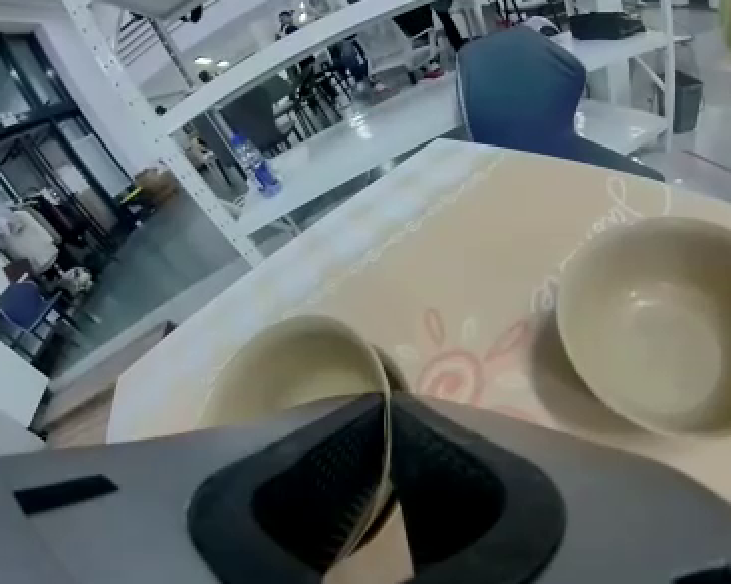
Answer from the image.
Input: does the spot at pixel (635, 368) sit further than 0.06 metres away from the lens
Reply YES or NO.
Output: YES
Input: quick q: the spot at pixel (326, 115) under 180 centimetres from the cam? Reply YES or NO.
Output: NO
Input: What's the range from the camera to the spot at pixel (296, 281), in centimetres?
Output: 33.7 centimetres
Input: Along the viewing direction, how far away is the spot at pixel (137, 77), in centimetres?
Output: 459.2 centimetres
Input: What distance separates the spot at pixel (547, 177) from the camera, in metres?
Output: 0.254 metres
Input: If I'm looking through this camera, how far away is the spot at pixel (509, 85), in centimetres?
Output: 68.9 centimetres
